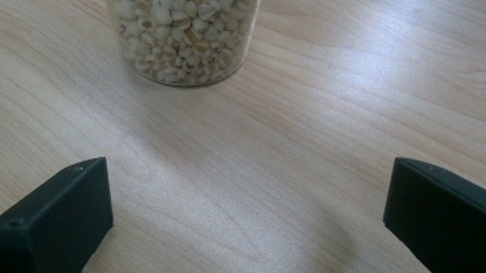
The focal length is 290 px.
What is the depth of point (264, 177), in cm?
11.9
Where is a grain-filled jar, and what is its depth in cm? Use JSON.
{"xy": [184, 25], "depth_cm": 10.8}
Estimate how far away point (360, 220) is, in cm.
11.5
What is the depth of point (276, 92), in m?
0.14
